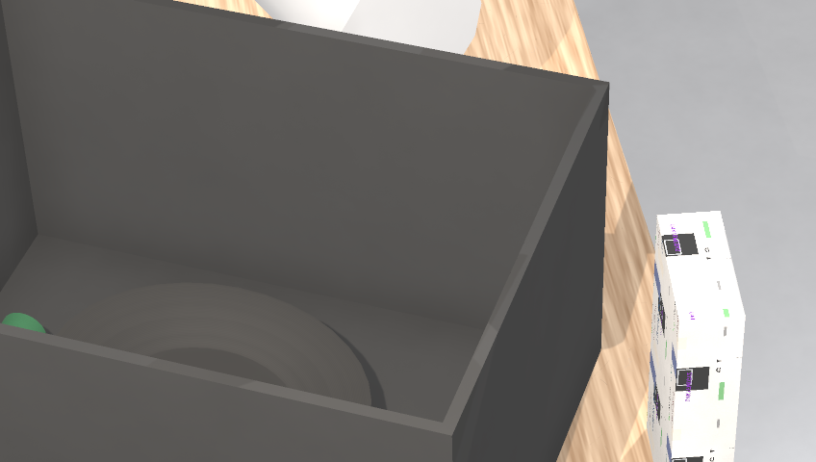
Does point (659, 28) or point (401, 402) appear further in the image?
point (659, 28)

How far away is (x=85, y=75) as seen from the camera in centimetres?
169.7

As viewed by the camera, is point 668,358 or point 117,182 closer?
point 668,358

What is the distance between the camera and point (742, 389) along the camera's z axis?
253.0 cm

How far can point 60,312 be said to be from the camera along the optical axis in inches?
68.96

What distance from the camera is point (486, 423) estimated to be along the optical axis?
1.432 meters

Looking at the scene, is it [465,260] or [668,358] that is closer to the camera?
[668,358]

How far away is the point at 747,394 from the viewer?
2525 millimetres

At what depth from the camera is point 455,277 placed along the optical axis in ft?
5.598

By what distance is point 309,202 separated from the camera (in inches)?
67.14

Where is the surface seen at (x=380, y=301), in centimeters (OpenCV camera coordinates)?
(-1.8, 4.6, 174.3)

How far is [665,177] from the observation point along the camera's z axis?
9.057 feet

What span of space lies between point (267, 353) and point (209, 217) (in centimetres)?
11.4

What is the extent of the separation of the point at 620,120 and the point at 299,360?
120.8cm

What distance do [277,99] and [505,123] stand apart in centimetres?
14.9

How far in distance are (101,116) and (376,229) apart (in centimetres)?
19.2

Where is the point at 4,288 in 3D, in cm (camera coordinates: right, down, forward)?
(-26.7, 3.8, 177.0)

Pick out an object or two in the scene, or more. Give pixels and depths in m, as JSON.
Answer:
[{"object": "box", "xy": [694, 342], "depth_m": 1.493}]
